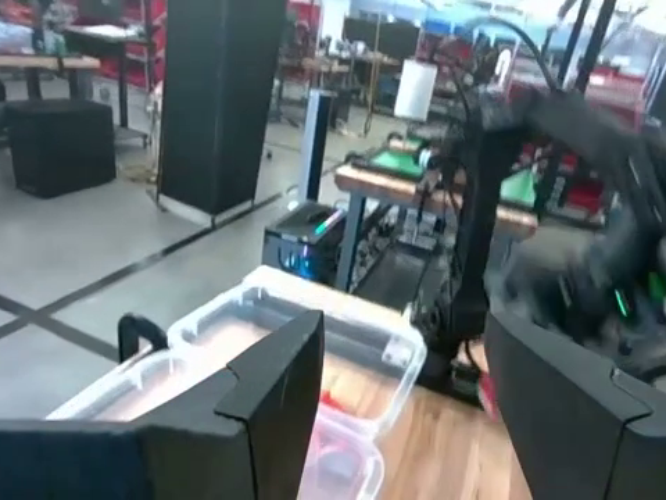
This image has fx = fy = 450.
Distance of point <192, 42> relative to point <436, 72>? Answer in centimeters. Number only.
159
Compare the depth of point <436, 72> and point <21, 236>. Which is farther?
point <21, 236>
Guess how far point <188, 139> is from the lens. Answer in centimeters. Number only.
315
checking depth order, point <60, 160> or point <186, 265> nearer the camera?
point <186, 265>
